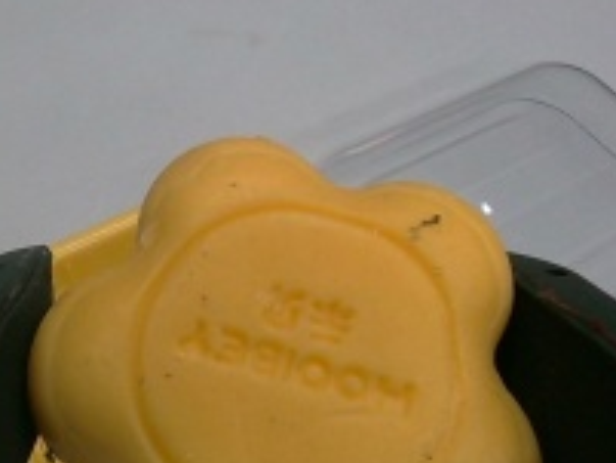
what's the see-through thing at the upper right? clear plastic lid or tray
Checking: how far is the yellow flower-shaped soap at [301, 394] from my camera right now in centimetres? Roughly is fine. Number only. 7
Which one is more distant from the lens: the spot at [200, 259] or the spot at [185, 26]? spot at [185, 26]
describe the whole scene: A flower-shaped, yellow-orange bar that looks like soap fills the lower part of the view, with embossed text on its face and a few dark specks. Dark gripper fingers are on either side of it, and a bit of something yellow shows behind it on the left. A clear plastic lid or tray sits at the upper right on a plain light grey surface.
Checking: how far is the spot at [430, 366] from my camera right now in centimetres? Roughly is fine. Number only. 7
Compare the depth of the spot at [252, 219] and the spot at [157, 10]; which is closer to the camera? spot at [252, 219]
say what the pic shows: A close-up of a yellow-orange flower-shaped soap with raised lettering, between dark gripper fingers, with a clear plastic piece behind it.
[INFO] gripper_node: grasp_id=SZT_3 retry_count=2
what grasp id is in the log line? SZT_3
